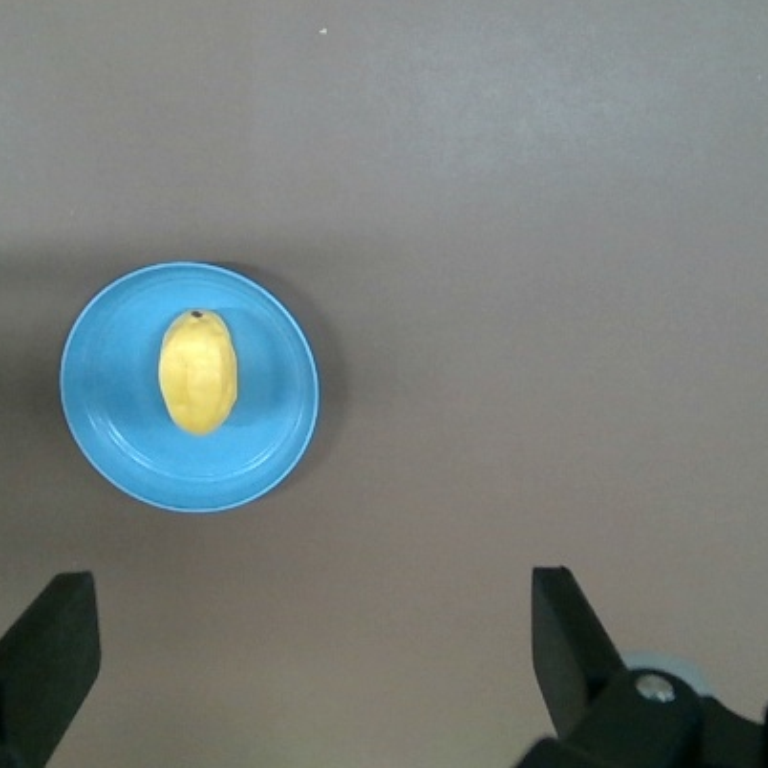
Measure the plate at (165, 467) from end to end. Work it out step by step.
True size ≈ 19.6 cm
Opposite edges: (62, 386), (318, 386)
Apparent size = 318 − 62 = 256 px
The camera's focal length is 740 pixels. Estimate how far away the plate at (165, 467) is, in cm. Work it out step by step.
Depth = focal length × true size ÷ apparent size = 740 × 19.6 ÷ 256 = 56.7 cm
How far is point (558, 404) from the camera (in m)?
0.575
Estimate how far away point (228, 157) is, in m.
0.548
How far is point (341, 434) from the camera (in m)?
0.585
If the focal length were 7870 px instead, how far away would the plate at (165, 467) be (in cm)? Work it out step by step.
Depth = focal length × true size ÷ apparent size = 7870 × 19.6 ÷ 256 = 602.5 cm
